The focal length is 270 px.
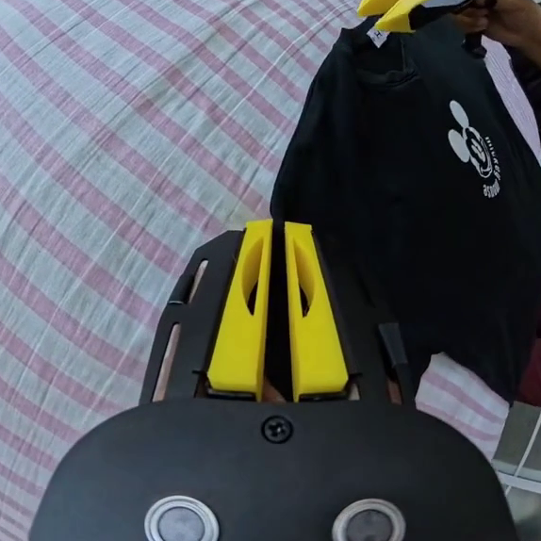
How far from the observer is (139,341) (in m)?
0.138

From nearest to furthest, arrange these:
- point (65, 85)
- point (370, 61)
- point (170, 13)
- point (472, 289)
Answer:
point (65, 85) → point (170, 13) → point (370, 61) → point (472, 289)

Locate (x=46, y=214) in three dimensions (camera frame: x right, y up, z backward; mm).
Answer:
(-124, 25, -114)

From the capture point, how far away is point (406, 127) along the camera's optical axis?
21.5 centimetres

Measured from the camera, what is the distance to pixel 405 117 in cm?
21.5

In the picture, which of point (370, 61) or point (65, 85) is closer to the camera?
point (65, 85)

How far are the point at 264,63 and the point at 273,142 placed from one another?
0.233 ft

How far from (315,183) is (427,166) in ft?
0.459

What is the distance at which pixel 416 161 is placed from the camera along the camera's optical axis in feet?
0.717

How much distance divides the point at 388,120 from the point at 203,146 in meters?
0.174

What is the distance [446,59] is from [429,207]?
0.963 feet

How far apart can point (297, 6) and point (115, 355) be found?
0.326 meters

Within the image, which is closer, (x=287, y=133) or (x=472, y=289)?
(x=287, y=133)

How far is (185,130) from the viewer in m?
0.149

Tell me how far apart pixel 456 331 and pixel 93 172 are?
0.341m

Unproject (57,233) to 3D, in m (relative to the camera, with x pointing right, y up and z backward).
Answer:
(-0.117, 0.015, -0.117)

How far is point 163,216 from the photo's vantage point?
145mm

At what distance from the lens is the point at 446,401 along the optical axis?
0.802 feet

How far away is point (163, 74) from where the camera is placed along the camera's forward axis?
0.138 meters

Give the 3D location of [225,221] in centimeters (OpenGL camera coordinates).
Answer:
(-2.8, 3.0, -16.2)

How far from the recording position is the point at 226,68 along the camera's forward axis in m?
0.157

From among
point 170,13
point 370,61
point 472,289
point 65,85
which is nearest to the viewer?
point 65,85

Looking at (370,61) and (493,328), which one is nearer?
(370,61)
